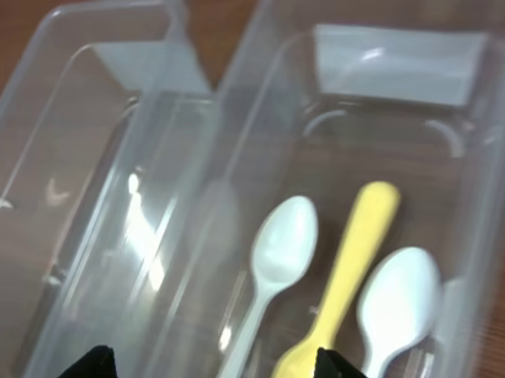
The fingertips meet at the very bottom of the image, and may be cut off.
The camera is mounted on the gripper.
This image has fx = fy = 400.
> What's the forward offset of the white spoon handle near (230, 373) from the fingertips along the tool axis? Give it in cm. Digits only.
11.9
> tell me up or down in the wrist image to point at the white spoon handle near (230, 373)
down
